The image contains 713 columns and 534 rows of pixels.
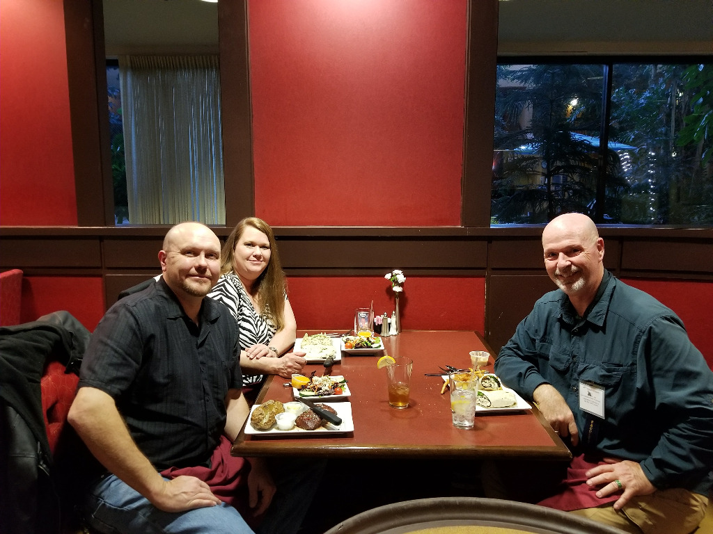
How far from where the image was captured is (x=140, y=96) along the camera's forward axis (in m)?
6.32

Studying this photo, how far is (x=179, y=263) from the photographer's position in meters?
1.54

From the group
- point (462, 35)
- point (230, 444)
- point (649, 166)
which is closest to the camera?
point (230, 444)

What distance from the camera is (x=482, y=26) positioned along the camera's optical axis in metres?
2.68

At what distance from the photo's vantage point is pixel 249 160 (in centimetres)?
281

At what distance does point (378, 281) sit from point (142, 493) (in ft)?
5.97

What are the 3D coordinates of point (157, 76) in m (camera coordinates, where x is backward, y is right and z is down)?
(-6.25, -2.73, -2.61)

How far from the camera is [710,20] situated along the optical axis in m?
4.47

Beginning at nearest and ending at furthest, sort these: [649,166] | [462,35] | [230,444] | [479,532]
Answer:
1. [479,532]
2. [230,444]
3. [462,35]
4. [649,166]

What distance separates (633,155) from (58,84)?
17.5 ft

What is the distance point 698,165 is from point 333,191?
14.9 feet

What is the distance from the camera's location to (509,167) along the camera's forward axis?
5.02 meters

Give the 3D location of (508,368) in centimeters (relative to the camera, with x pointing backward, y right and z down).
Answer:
(-182, 60, 40)

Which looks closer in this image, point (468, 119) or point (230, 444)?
point (230, 444)

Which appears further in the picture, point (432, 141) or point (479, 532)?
point (432, 141)

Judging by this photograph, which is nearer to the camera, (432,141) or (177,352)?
(177,352)

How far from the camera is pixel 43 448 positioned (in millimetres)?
1247

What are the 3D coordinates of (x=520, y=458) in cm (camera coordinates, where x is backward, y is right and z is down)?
(-130, 47, 54)

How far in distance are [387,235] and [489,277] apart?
0.69m

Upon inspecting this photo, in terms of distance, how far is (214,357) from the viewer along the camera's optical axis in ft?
5.32

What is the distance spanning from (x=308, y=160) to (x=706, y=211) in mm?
4741

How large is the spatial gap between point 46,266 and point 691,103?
6.12 meters

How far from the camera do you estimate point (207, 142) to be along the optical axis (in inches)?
260
